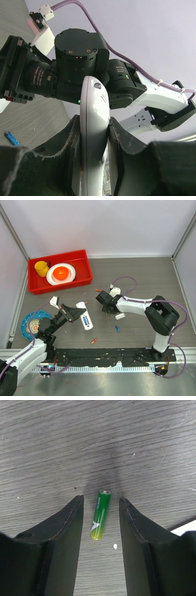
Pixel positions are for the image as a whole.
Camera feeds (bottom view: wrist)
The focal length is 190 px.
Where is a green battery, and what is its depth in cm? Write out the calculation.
Pixel: (101, 515)
Opposite edges: (95, 539), (105, 490)
Apparent span = √((105 − 95)² + (539 − 490)²) = 50 px
Physical span ≈ 4.3 cm
Distance from the camera = focal length × physical span ÷ apparent span = 190 × 4.3 ÷ 50 = 16.3 cm
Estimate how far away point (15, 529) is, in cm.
17.6
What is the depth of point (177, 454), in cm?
13.8
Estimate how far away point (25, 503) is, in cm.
16.6
